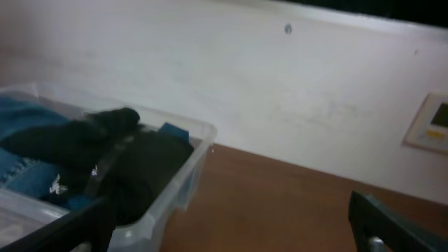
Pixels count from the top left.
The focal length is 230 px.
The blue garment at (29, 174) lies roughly 10.7 in from the fingertips.
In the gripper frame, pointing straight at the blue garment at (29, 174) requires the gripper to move down.
